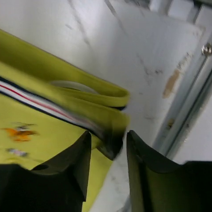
(1) Do I correct left or right to get aligned with the small orange emblem near x=19, y=131?
Solution: Going by the photo, left.
(2) am I lined up on the metal rail near x=206, y=69 to within 4 centimetres
Return a boolean.
Solution: false
(3) What's the approach distance from the fingertips to the small orange emblem near x=19, y=131? (in cm)
Solution: Estimated 1.7 centimetres.
(4) How far into the scene is the metal rail near x=206, y=69, counting from the camera? (in cm)
Solution: Around 18.7 centimetres.
